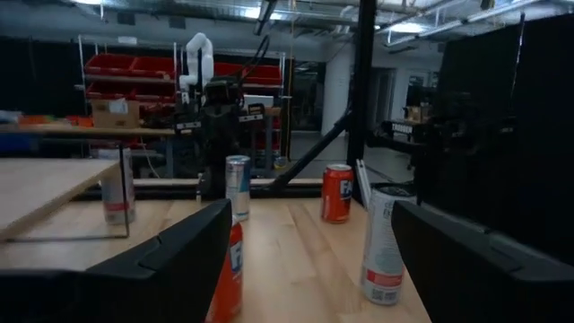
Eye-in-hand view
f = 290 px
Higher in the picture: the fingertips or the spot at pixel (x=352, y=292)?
the fingertips
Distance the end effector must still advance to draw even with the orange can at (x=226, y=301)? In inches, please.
6.6 in
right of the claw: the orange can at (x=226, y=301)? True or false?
false
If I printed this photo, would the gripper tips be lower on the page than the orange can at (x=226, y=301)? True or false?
false
